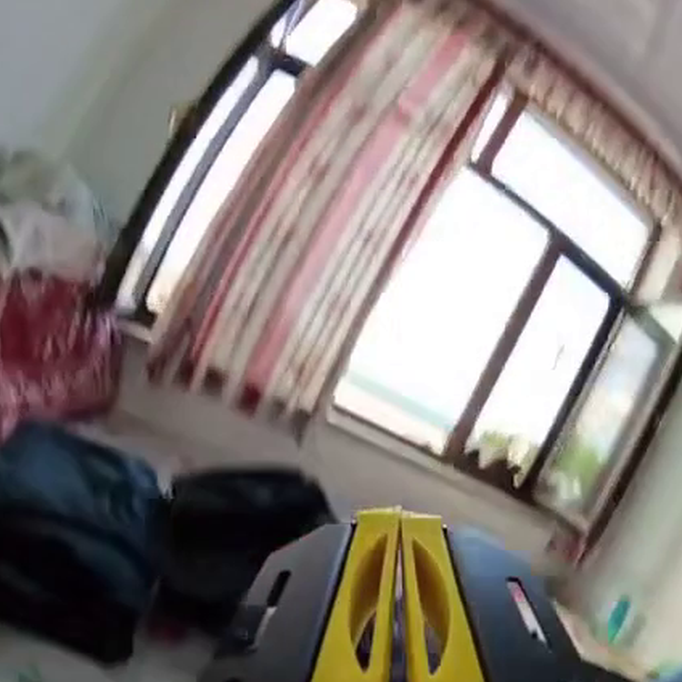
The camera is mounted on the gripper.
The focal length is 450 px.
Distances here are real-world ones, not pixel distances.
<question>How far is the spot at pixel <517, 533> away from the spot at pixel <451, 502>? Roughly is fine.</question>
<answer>The distance is about 0.4 metres.</answer>
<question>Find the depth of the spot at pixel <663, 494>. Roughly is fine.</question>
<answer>About 1.9 metres.</answer>
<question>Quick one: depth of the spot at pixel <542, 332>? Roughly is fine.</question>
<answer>Maybe 2.2 metres.</answer>
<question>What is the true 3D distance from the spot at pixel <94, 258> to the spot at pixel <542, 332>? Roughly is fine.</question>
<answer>Somewhere around 2.0 metres.</answer>
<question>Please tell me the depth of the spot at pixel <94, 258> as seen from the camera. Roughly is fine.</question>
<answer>About 1.4 metres.</answer>
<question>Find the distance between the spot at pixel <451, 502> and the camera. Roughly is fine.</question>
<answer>That's 1.9 metres.</answer>
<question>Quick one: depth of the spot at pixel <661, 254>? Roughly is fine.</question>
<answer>The camera is 2.2 metres from the spot at pixel <661, 254>.</answer>
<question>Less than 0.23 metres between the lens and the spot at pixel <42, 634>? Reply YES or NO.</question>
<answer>NO</answer>
